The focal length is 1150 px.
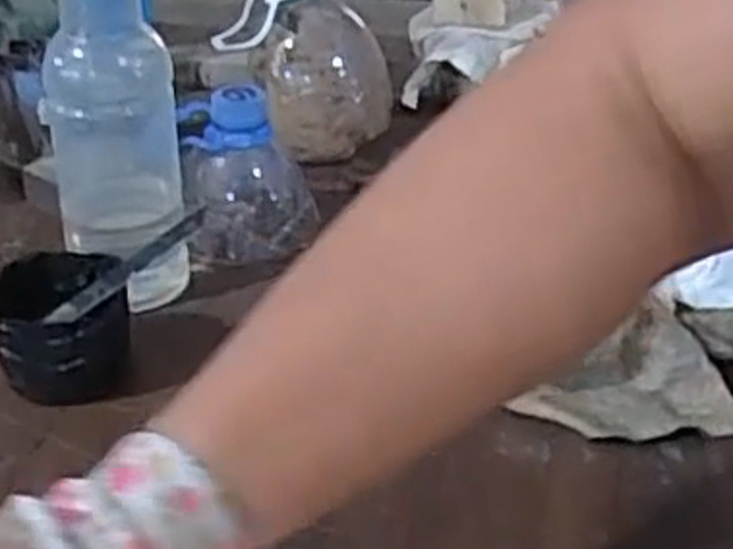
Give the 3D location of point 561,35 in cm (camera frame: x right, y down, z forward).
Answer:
(5.5, -7.0, 33.8)

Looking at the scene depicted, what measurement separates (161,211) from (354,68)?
0.181 meters

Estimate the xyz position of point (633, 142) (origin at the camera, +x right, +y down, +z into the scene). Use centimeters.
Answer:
(7.3, -3.8, 32.8)

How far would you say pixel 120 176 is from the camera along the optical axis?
629 millimetres

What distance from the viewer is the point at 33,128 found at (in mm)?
702

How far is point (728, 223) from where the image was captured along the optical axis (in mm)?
352

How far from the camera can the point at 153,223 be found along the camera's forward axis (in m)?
0.581

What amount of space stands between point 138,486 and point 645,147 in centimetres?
16.7

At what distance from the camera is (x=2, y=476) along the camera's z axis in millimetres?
486

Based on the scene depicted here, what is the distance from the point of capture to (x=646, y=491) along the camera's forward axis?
19.17 inches

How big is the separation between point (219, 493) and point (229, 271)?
0.357 metres

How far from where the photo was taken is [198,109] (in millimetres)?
666

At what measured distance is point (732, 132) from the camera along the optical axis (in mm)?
320

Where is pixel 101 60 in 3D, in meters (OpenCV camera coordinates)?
(-0.131, -0.105, 0.548)

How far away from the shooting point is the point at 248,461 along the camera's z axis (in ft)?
0.924
